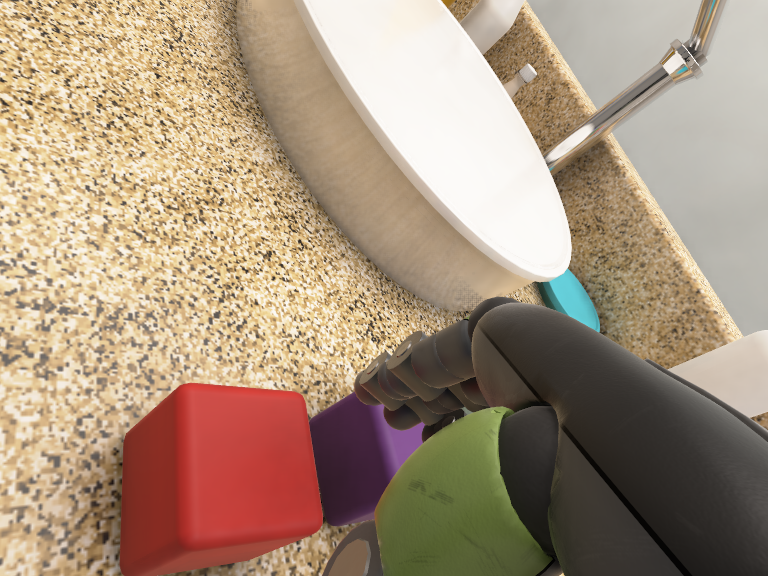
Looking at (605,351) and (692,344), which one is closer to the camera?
(605,351)

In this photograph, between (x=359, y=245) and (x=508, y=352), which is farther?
(x=359, y=245)

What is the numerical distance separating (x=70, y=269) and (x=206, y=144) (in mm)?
150

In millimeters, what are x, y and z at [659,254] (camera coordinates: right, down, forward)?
(351, -43, 656)

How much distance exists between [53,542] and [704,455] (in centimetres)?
21.9

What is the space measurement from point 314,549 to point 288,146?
11.70 inches

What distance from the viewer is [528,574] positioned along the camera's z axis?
0.268 feet

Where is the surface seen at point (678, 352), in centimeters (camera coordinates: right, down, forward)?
(35.6, 7.8, 62.2)

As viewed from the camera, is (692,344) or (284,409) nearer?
(284,409)

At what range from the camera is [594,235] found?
72.0cm

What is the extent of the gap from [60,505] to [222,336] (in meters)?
0.112

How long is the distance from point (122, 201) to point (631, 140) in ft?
4.041

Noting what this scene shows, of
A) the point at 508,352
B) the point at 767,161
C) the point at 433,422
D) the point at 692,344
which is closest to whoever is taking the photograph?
the point at 508,352

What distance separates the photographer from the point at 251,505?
0.186 m

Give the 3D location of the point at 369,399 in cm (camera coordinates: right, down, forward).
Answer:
(-0.5, 4.1, 19.1)

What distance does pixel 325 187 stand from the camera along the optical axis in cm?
40.9

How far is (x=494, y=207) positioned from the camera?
0.436 metres

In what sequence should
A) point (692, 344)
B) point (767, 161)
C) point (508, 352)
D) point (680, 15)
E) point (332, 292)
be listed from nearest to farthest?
point (508, 352) < point (332, 292) < point (692, 344) < point (767, 161) < point (680, 15)

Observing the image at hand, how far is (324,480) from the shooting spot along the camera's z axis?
0.274 meters

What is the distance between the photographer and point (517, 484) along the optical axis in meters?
0.082

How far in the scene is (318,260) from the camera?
38.2cm

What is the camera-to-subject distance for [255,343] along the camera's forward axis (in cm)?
30.2

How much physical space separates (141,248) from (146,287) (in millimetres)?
25
